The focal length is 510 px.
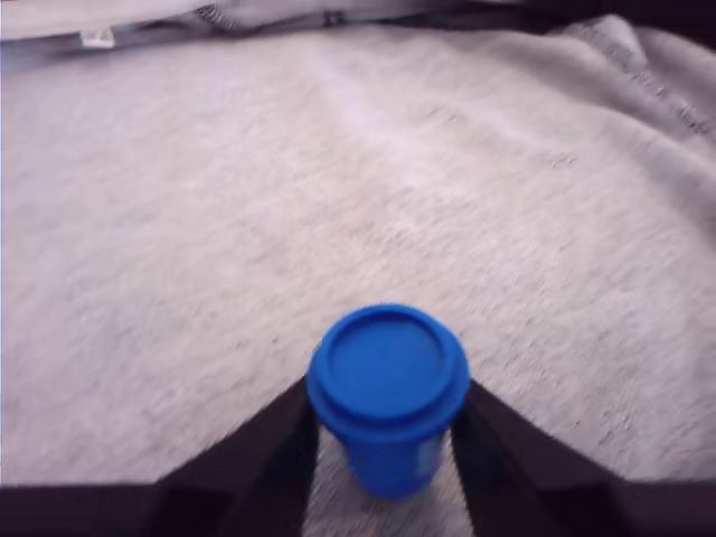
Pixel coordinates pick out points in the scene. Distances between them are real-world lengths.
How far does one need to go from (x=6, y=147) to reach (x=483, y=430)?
8.77 inches

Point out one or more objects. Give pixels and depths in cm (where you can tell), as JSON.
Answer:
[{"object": "grey cloth", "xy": [337, 203], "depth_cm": 20.5}, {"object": "blue coffee capsule", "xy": [387, 392]}]

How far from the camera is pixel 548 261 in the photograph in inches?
7.51

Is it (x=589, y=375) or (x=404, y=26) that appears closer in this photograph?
(x=589, y=375)

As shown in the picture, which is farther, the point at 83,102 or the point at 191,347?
the point at 83,102

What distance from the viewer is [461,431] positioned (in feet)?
0.370

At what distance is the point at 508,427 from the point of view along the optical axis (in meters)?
0.096

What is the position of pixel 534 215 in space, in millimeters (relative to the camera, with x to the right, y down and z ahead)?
(70, -21, 206)

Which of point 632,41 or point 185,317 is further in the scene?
point 632,41

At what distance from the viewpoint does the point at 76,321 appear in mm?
162

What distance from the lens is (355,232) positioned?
0.643 feet

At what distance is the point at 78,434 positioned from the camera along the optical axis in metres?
0.140

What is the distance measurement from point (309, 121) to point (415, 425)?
0.180 metres

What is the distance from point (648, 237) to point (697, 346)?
0.168ft

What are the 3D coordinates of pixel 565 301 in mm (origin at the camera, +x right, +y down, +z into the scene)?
(72, 12, 179)

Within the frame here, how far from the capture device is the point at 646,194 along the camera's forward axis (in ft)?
0.712

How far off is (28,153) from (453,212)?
0.582 ft

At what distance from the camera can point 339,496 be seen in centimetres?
13.3
